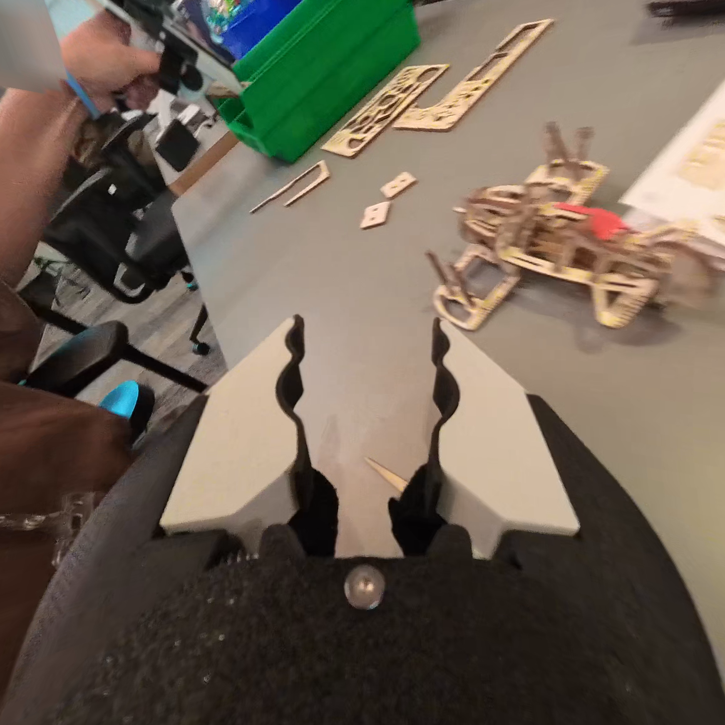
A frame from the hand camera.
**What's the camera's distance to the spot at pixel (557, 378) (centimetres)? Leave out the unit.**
17.4

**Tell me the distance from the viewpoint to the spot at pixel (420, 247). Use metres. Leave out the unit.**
0.273

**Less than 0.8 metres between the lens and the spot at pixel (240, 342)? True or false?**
True

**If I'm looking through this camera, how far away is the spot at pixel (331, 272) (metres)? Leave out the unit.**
0.317

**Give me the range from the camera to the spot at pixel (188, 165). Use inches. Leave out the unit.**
28.3

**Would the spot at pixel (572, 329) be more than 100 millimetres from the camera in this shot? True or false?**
True

